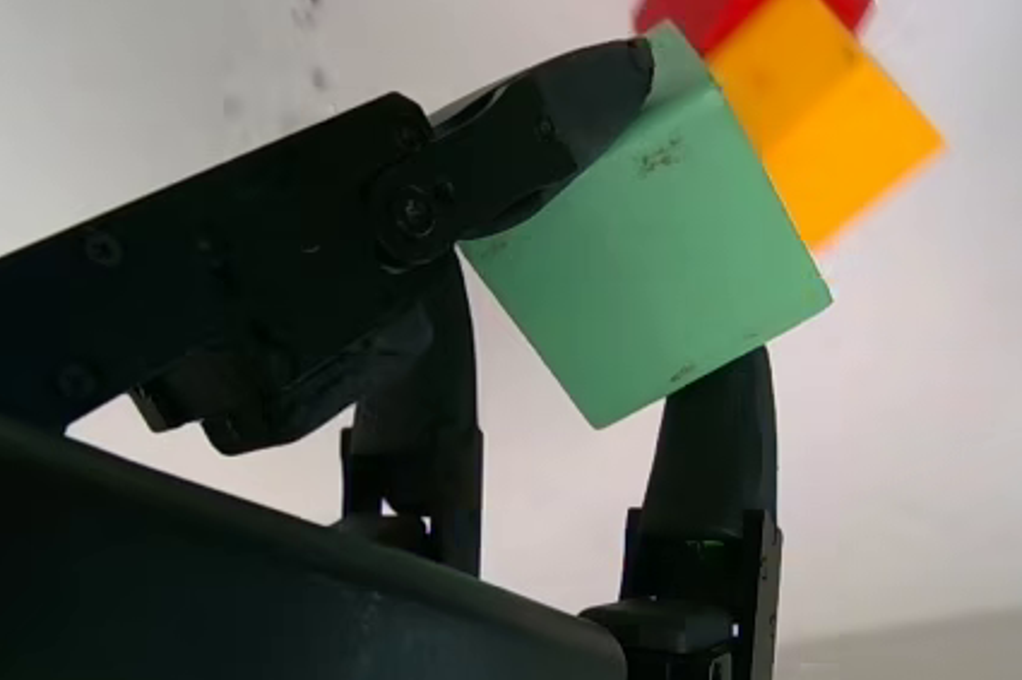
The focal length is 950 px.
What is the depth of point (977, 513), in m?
0.663
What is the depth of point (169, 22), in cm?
28.7
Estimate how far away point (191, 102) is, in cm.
30.9
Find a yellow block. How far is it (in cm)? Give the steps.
Position in the image: (833, 128)
Edge pixels: (740, 28), (879, 196)
Size in the image = sqrt((879 - 740)^2 + (196 - 28)^2) = 218 px
Real size ≈ 6.1 cm
Depth = focal length * real size / size in the image = 950 * 6.1 / 218 = 26.6 cm
